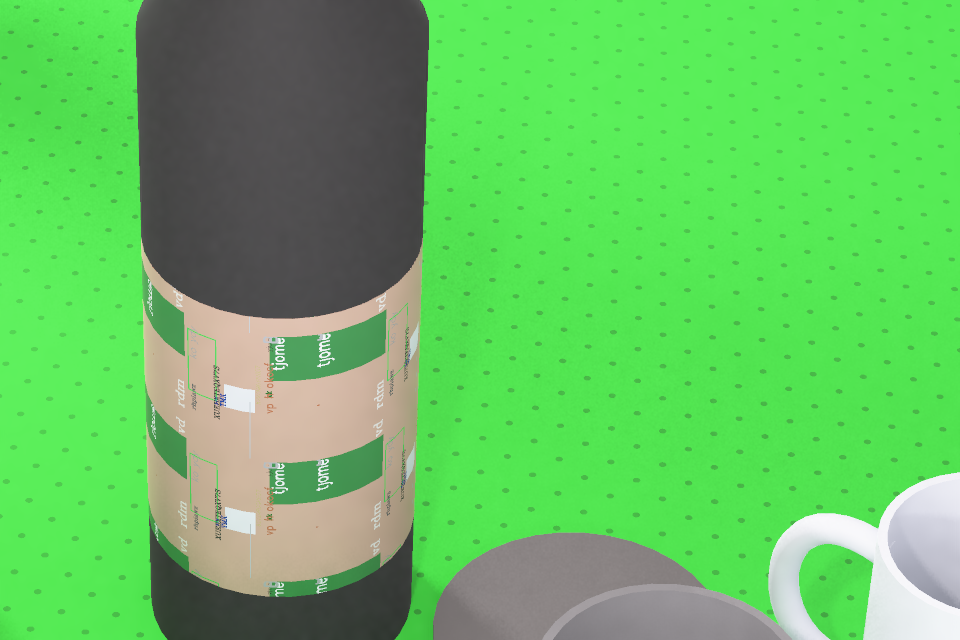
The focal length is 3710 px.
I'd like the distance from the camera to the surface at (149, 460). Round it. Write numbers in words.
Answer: One hundred twenty-one centimetres.
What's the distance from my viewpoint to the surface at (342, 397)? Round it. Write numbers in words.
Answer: One hundred fifteen centimetres.
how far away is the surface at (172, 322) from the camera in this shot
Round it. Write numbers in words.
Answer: One hundred fifteen centimetres.
